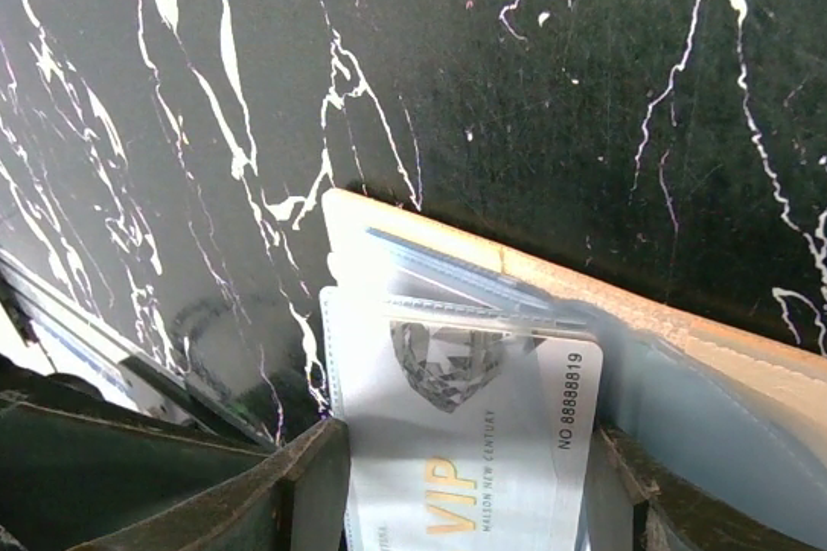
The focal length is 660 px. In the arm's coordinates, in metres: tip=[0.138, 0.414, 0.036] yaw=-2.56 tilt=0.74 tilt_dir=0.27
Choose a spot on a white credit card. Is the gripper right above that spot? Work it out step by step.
White credit card: pixel (465, 387)
Where the gripper would land: (465, 433)
Error right in the picture ≈ 0.002 m
Error up in the picture ≈ 0.016 m
Picture right, in the arm's axes = (cos(yaw), sin(yaw)) = (cos(-2.56), sin(-2.56)) = (-0.836, -0.549)
Picture up, in the arm's axes = (-sin(yaw), cos(yaw)) = (0.549, -0.836)
Move = error right × picture right + error up × picture up = 0.002 × (-0.836, -0.549) + 0.016 × (0.549, -0.836) = (0.007, -0.014) m
Goal = tip + move = (0.138, 0.414) + (0.007, -0.014) = (0.145, 0.400) m
Distance to move = √(0.007² + (-0.014)²) = 0.016 m
Lined up (within 0.02 m)? 0.016 < 0.02, so yes
